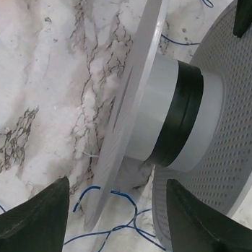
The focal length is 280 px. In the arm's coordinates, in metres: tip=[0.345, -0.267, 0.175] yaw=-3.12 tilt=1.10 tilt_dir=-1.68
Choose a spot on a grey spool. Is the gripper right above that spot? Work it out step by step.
Grey spool: at (186, 117)
Spot straight below the gripper: (88, 198)
Offset right in the image ≈ 0.047 m
Offset up in the image ≈ 0.045 m
Image right, in the arm's axes = (cos(yaw), sin(yaw)) = (cos(-3.12), sin(-3.12)) = (-1.000, -0.022)
Image up, in the arm's axes = (-sin(yaw), cos(yaw)) = (0.022, -1.000)
Move = offset right * image right + offset up * image up = 0.047 * (-1.000, -0.022) + 0.045 * (0.022, -1.000) = (-0.046, -0.046) m
Goal = tip + move = (0.345, -0.267) + (-0.046, -0.046) = (0.299, -0.313) m
Length of the move = sqrt((-0.046)^2 + (-0.046)^2) = 0.065 m
Lined up (within 0.02 m)? 0.065 >= 0.02, so no
